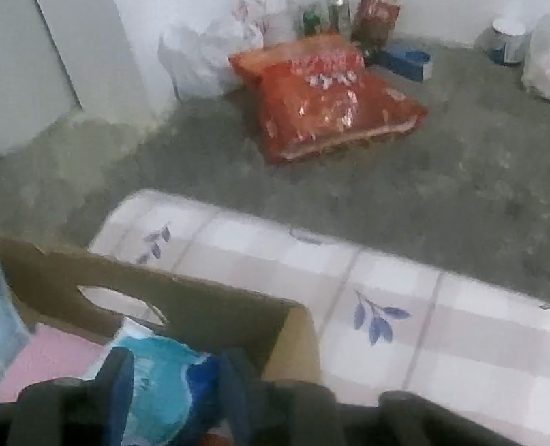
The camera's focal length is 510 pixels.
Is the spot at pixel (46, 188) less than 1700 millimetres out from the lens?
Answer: Yes.
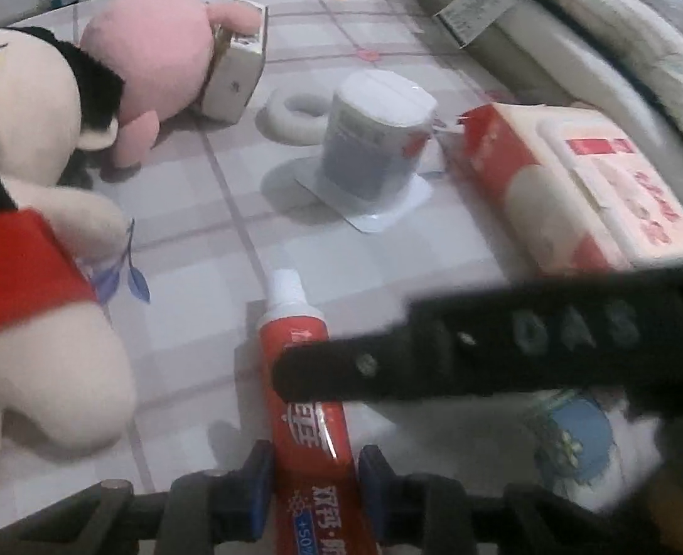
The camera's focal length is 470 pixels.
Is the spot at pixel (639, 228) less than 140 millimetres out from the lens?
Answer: No.
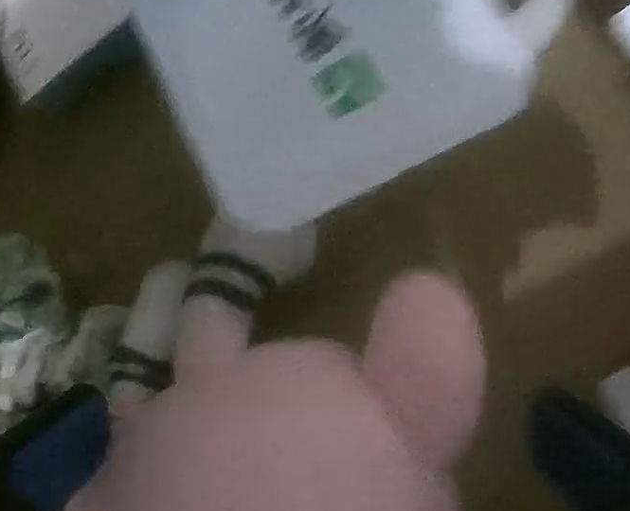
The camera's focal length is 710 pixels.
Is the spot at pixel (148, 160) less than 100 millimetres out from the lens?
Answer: No.
